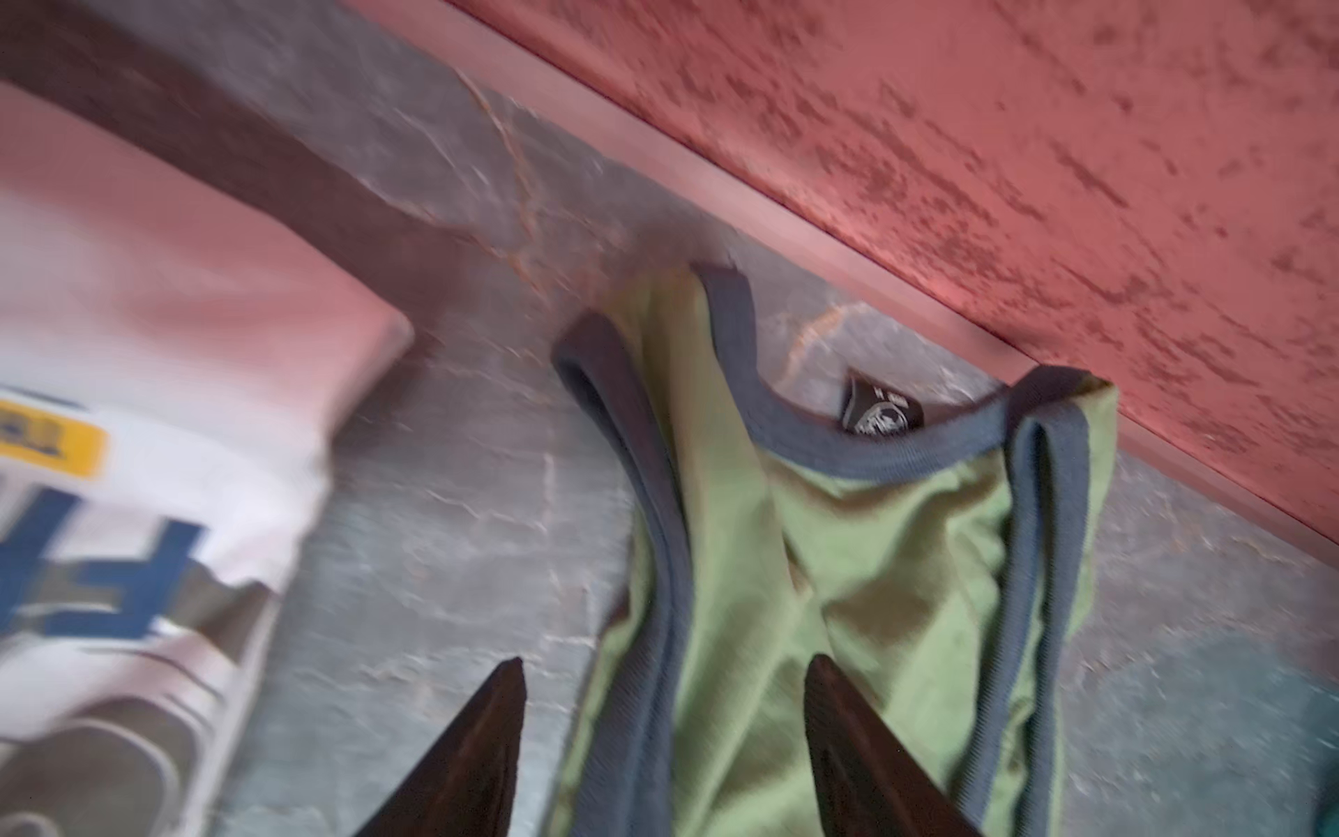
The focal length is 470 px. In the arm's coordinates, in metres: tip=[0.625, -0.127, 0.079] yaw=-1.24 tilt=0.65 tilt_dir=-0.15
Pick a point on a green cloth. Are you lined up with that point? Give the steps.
Green cloth: pixel (858, 570)
Where the gripper would land, going straight down: (596, 604)
Error right in the image ≈ 0.103 m
Error up in the image ≈ 0.003 m
Image right, in the arm's axes = (cos(yaw), sin(yaw)) = (cos(-1.24), sin(-1.24)) = (0.325, -0.946)
Image up, in the arm's axes = (-sin(yaw), cos(yaw)) = (0.946, 0.325)
Move = error right × image right + error up × image up = 0.103 × (0.325, -0.946) + 0.003 × (0.946, 0.325) = (0.036, -0.096) m
Goal = tip + move = (0.625, -0.127) + (0.036, -0.096) = (0.661, -0.223) m
Distance to move = √(0.036² + (-0.096)²) = 0.103 m
Lined up (within 0.02 m)? 0.103 ≥ 0.02, so no
